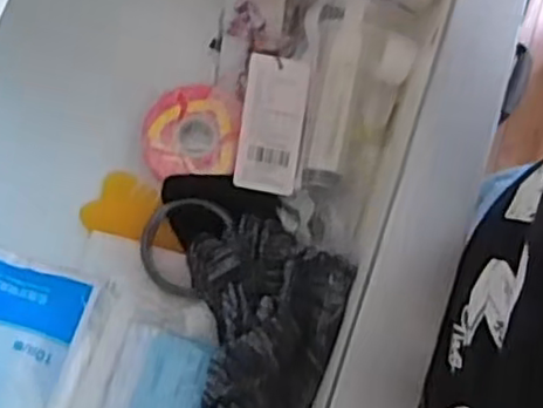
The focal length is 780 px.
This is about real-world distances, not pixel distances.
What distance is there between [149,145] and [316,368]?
20.1 centimetres

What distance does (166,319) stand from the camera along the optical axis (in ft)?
1.747

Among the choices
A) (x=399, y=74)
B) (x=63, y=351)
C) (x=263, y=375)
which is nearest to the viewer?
(x=263, y=375)

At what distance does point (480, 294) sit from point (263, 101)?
0.784ft

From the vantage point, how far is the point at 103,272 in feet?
1.803

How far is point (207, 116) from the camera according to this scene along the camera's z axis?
570 mm

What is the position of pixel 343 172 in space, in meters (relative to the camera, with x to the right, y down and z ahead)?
(0.050, -0.022, 0.556)

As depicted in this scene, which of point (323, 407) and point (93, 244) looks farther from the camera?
point (93, 244)

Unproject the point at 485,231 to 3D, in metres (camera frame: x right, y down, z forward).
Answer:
(0.114, 0.015, 0.425)

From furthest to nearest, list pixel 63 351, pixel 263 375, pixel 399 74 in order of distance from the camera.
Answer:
pixel 399 74
pixel 63 351
pixel 263 375

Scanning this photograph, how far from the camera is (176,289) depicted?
54.3 cm

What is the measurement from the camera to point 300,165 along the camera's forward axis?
22.31 inches

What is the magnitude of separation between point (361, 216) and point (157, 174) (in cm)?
14.8

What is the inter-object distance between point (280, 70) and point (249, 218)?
0.384 ft

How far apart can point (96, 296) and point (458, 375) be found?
0.857ft

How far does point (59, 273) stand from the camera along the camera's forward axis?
0.549 meters

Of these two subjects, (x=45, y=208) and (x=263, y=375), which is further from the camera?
(x=45, y=208)

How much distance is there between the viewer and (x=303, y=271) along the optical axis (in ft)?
1.627

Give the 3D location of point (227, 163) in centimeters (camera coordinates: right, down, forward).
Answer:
(-3.2, -2.9, 56.4)

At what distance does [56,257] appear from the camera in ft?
1.814

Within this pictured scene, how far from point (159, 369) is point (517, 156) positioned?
1.066 meters

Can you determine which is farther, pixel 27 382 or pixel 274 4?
pixel 274 4

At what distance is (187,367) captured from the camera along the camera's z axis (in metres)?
0.526
